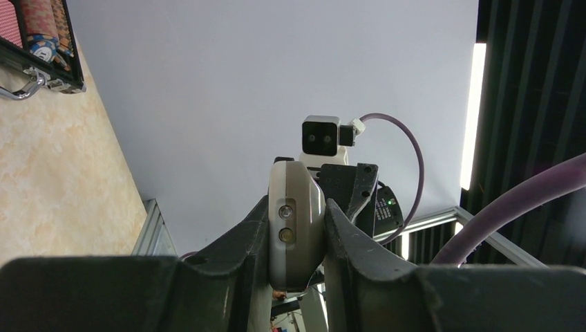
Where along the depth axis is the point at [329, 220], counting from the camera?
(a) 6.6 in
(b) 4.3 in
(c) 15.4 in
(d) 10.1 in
b
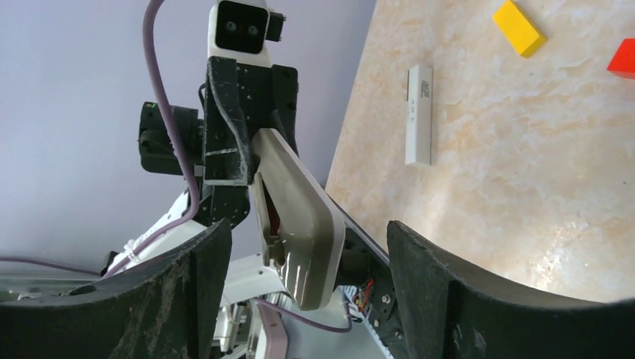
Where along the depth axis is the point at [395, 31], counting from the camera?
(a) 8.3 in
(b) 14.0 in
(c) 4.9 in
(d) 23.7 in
d
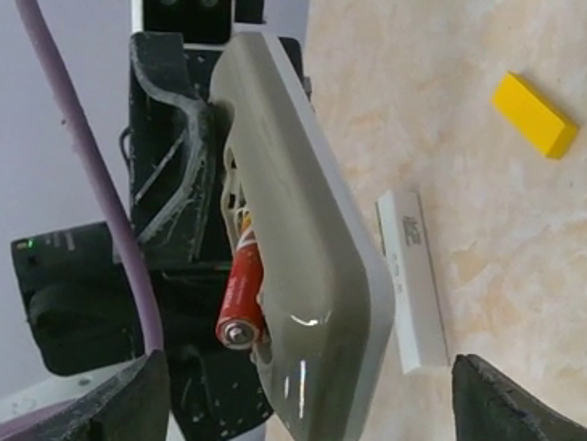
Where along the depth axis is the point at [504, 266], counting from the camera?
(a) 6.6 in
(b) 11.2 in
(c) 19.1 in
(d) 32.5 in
c
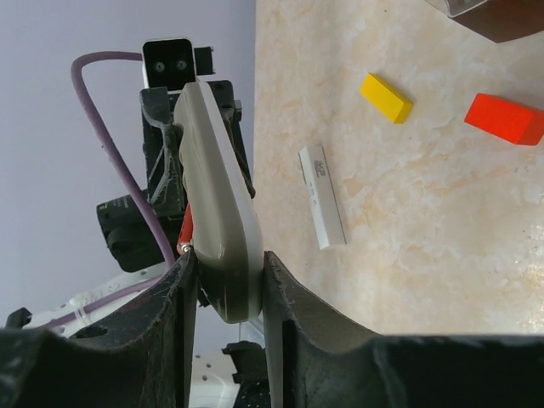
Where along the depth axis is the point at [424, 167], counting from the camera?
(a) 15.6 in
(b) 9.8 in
a
